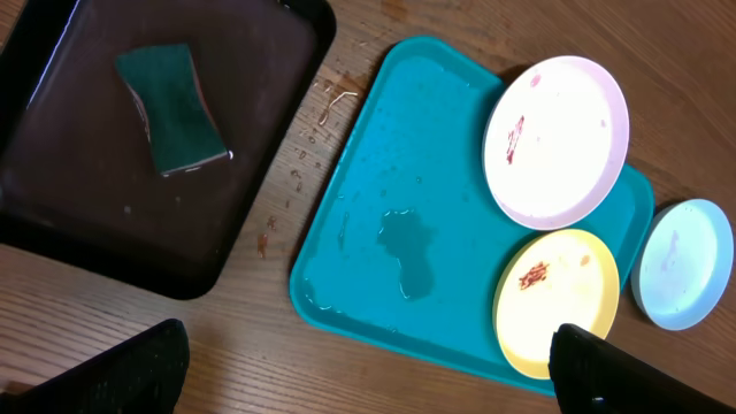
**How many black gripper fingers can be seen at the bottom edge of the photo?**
Two fingers

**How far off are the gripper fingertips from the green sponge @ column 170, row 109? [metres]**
Distance is 0.267m.

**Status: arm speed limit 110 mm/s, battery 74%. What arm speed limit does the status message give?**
The arm speed limit is 110 mm/s.

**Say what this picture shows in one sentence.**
The picture shows two trays, a green sponge and three small plates or dishes on a wet wooden surface, seen from above by a robot or hand-held gripper.

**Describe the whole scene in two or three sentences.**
A dark tray holding a green sponge sits on a wooden surface beside a teal tray with a puddle of liquid on it. A pink plate and a yellow plate with reddish stains rest on the right side of the teal tray, and a pale blue dish is next to them. Two black gripper fingers show at the bottom of the view.

